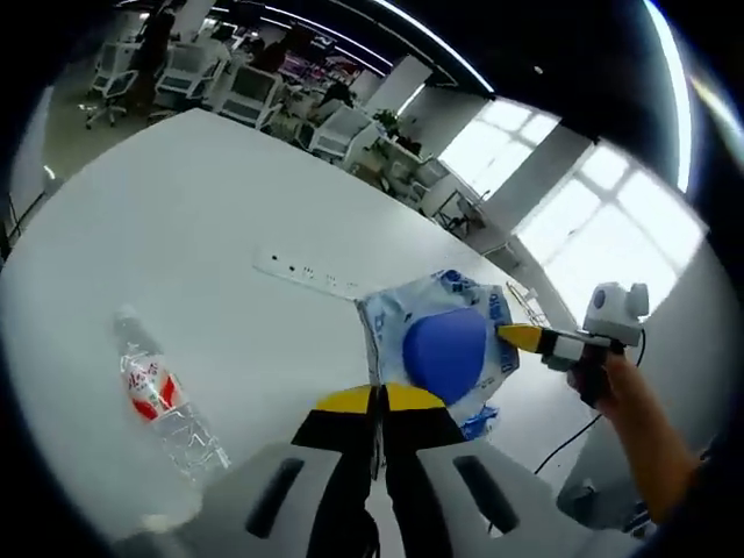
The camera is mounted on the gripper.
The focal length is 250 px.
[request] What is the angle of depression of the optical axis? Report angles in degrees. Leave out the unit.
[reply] 33
